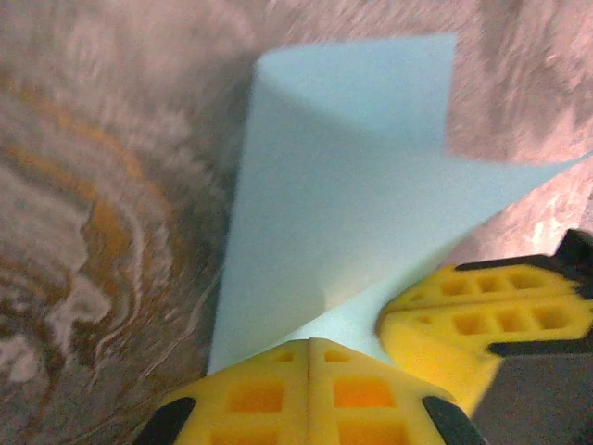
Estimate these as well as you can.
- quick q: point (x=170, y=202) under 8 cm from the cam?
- Yes
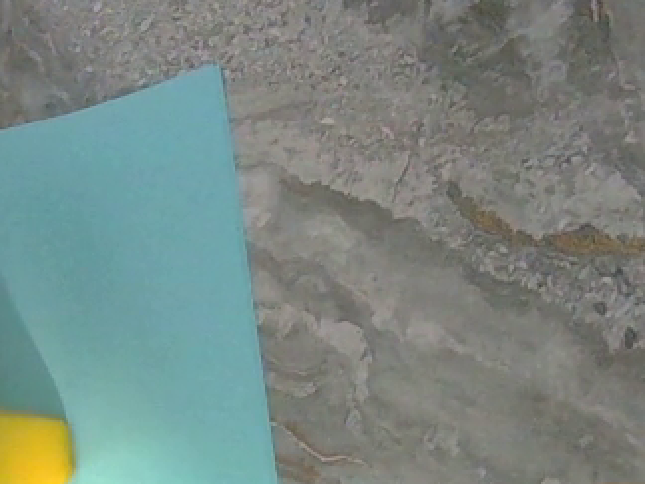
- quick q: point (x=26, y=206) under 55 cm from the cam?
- Yes
